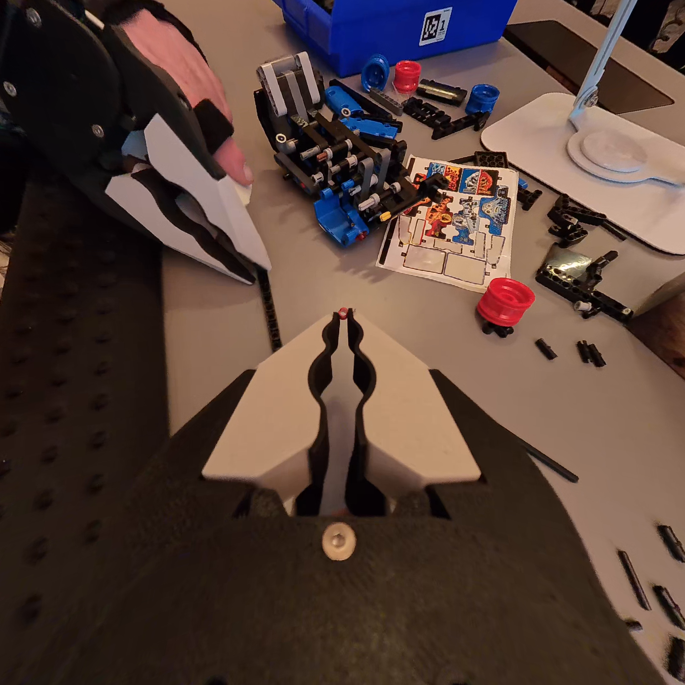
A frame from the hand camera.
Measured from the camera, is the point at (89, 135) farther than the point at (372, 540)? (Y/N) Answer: Y
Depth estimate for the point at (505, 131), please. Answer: Looks like 0.317 m.
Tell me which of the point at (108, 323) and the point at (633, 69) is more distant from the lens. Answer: My answer is the point at (633, 69).
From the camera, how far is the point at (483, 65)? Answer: I'd say 0.388 m.
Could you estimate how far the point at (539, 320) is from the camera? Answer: 0.216 m.
